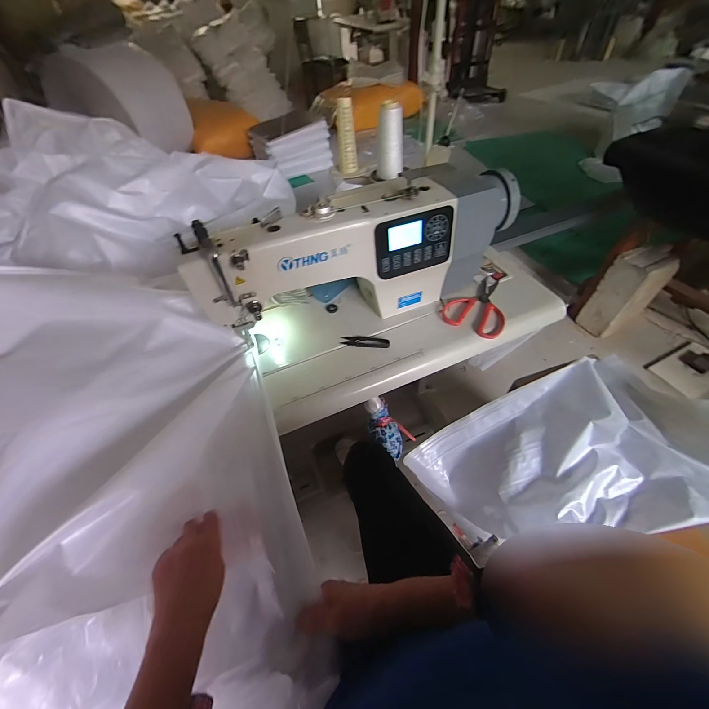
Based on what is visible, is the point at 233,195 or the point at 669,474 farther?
the point at 233,195

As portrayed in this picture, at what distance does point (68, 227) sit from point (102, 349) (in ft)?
1.611

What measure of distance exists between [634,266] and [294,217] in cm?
147.1

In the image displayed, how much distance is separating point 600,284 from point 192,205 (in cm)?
172.3

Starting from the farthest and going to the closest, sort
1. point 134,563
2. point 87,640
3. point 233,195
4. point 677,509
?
point 233,195 → point 677,509 → point 87,640 → point 134,563

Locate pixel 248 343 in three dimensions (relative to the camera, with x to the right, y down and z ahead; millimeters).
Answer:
(-218, -23, 650)

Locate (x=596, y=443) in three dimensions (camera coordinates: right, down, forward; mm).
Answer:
(492, 181, 643)

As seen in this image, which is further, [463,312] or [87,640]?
[463,312]

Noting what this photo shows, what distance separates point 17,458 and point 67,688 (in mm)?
317

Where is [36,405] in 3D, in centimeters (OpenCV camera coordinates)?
(-47.3, 7.7, 47.2)

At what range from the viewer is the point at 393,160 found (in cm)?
85.9

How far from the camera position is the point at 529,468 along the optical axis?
709mm

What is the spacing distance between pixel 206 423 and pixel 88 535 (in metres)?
0.191

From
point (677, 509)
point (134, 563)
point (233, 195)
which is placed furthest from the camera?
point (233, 195)

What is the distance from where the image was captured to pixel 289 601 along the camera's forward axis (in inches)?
16.25

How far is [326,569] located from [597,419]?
3.004ft

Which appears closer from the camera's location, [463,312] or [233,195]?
[463,312]

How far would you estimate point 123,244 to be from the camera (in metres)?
0.884

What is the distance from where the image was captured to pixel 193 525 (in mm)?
441

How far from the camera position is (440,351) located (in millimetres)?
617

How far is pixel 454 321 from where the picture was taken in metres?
0.650

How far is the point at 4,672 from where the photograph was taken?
15.24 inches

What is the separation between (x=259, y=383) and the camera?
23.27 inches
